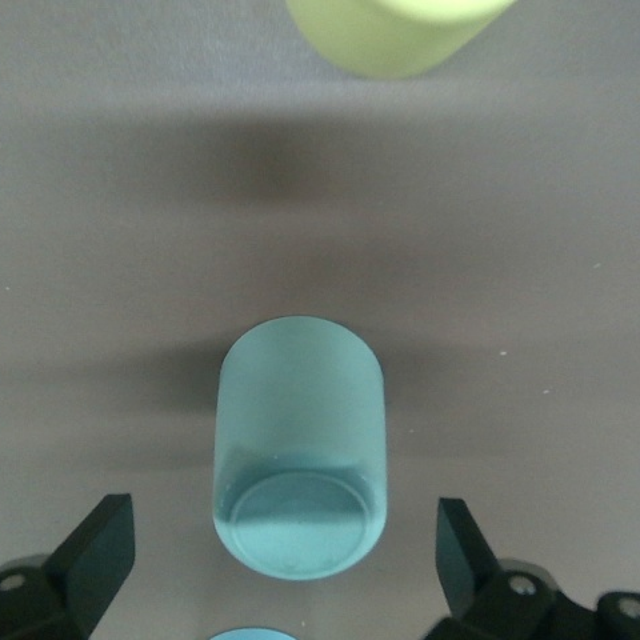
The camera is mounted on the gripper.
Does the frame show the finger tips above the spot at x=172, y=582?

Yes.

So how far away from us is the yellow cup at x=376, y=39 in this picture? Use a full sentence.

From the viewpoint of this photo, the yellow cup at x=376, y=39 is 0.137 metres away.

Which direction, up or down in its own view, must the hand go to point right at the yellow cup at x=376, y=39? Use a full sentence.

For the fingers to point right at the yellow cup at x=376, y=39, the wrist-cam view says move up.

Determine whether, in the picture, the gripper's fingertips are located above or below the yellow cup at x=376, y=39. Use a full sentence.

The gripper's fingertips appear below the yellow cup at x=376, y=39 in the picture.

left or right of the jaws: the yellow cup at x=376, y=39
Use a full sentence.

To grasp the yellow cup at x=376, y=39, the jaws have to slide right.

